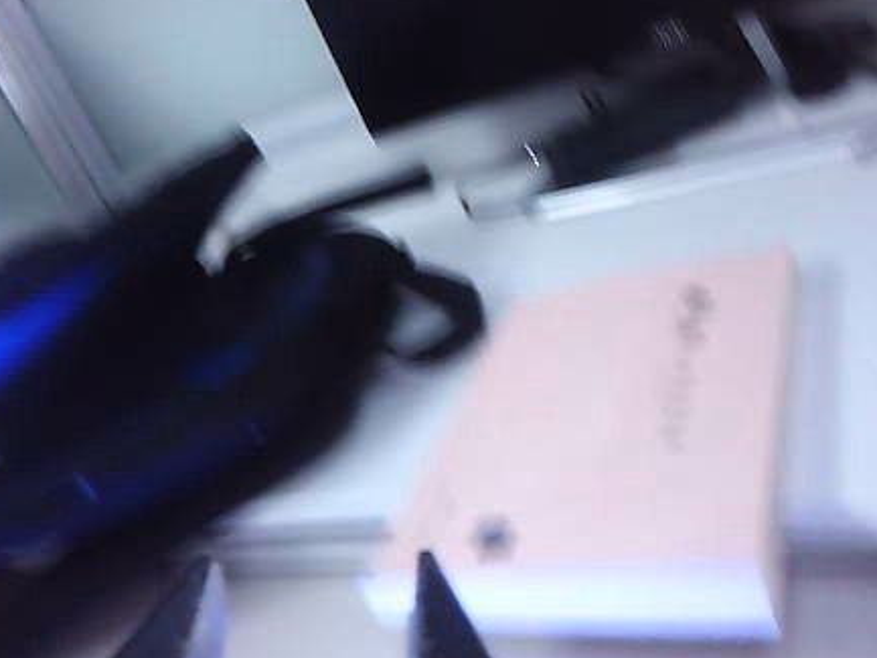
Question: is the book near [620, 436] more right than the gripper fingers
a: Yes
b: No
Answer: a

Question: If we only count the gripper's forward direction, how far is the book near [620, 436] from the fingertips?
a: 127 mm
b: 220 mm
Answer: b

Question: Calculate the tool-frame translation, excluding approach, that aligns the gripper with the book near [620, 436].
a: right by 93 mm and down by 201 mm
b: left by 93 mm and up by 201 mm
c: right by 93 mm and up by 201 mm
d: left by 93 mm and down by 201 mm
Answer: a

